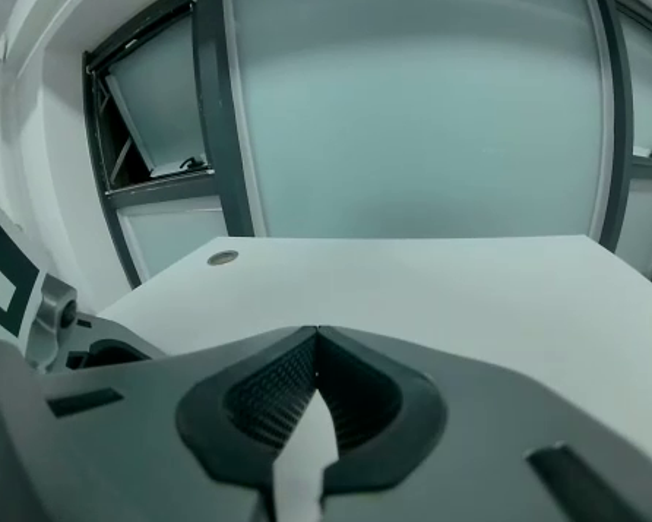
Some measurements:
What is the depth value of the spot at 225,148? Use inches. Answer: Depth: 24.2 in.
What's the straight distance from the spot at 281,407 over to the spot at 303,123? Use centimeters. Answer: About 72.8 cm.
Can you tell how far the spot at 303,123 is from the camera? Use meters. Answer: It's about 0.615 m away.
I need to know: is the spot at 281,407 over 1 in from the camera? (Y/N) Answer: Y
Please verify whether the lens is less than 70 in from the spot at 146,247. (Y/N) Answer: Y
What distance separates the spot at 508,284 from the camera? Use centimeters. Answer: I'd estimate 27.9 cm.
